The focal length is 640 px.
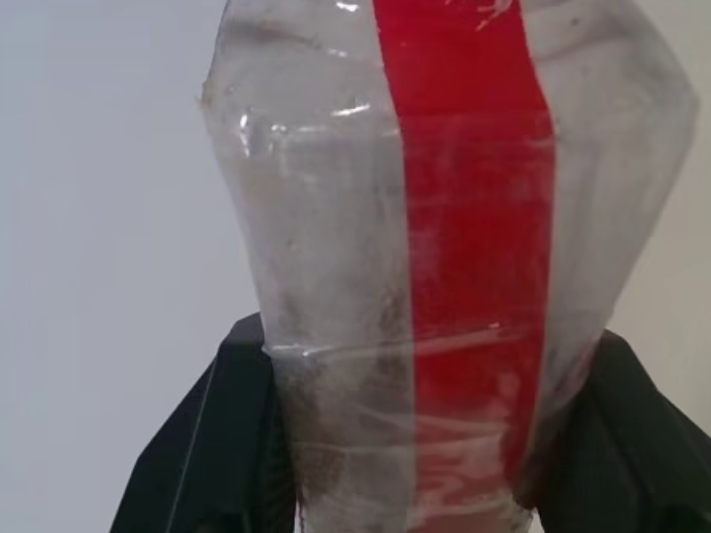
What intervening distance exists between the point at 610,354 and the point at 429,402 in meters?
0.028

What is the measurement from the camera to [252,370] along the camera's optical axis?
7.1cm

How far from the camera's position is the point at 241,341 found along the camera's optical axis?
0.073 metres

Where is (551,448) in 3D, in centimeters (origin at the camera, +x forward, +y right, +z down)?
(7.0, 2.2, 2.0)

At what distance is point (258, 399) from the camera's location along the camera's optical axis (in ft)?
0.224

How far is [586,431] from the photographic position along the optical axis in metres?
0.068

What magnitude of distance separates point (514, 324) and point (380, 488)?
2.6 cm

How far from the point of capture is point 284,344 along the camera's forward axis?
0.065m

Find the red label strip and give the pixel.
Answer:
(460, 181)

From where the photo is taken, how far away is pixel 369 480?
0.070m

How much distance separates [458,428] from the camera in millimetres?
63

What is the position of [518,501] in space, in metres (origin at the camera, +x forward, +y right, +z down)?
(0.073, 0.019, 0.027)

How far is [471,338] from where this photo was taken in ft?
0.193
